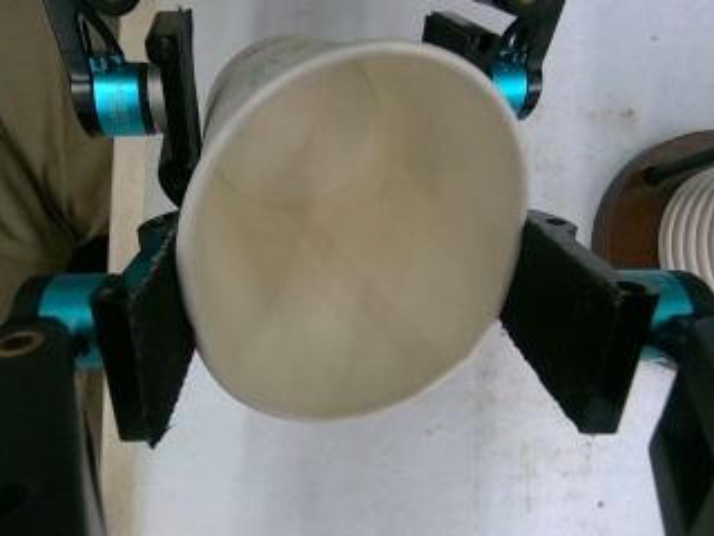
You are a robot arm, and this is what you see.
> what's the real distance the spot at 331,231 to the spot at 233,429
roughly 10.6 centimeters
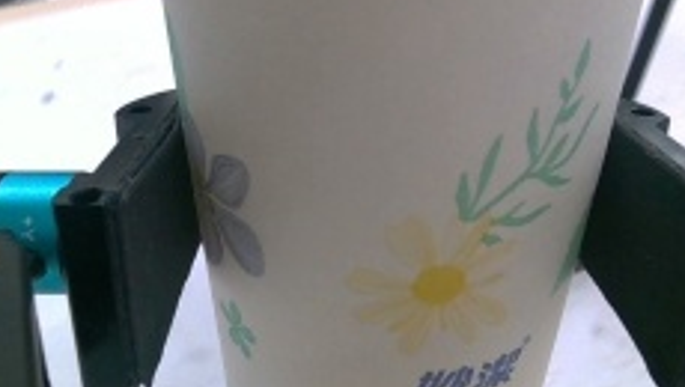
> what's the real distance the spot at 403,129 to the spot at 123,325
roughly 3.9 centimeters
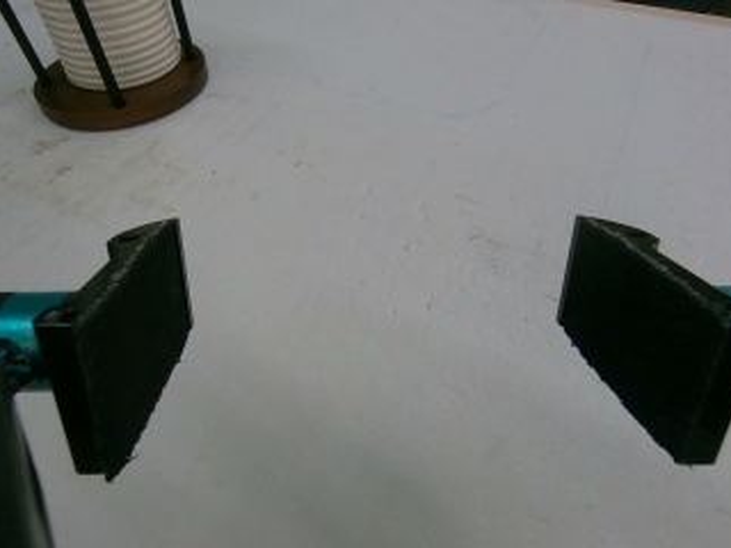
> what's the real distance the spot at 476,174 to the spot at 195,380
roughly 16.6 centimeters
